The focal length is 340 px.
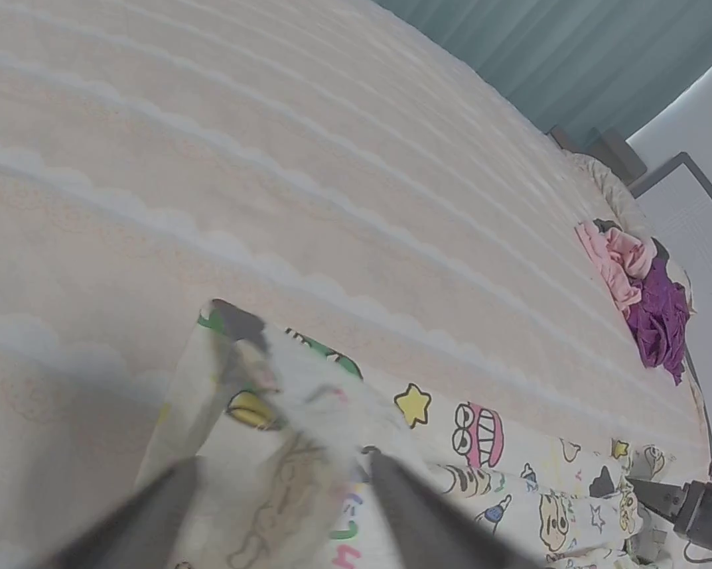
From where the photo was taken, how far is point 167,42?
8.73 inches

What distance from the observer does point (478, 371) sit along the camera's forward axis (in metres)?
0.230

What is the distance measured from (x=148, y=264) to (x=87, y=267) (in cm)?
2.6

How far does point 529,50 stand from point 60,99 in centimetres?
169.7

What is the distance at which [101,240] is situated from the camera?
0.401 feet

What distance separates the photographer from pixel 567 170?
1.052m

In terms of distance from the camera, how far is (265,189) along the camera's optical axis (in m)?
0.196

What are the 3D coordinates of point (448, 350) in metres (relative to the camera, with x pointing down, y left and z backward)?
(0.042, -0.060, -0.221)

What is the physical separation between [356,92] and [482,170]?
202mm

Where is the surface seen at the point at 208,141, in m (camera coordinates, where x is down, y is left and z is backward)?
(-0.089, 0.088, -0.189)

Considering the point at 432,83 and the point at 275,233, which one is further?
the point at 432,83

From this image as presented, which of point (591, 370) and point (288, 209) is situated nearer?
point (288, 209)

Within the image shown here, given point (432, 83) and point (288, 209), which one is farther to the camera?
point (432, 83)

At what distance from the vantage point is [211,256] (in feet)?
0.499

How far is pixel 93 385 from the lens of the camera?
9.6cm

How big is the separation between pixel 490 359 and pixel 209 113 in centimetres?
26.1

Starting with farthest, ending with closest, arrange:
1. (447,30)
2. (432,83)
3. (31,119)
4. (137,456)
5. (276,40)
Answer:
(447,30) → (432,83) → (276,40) → (31,119) → (137,456)

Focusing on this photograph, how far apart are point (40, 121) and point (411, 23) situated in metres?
1.474

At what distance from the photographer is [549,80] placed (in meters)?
1.368

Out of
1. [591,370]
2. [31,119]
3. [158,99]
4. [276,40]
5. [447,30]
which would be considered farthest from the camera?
[447,30]

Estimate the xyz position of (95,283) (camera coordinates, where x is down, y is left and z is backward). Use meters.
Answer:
(-0.001, 0.103, -0.113)

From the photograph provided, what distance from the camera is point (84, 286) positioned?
0.109m

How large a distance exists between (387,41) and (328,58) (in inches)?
12.32
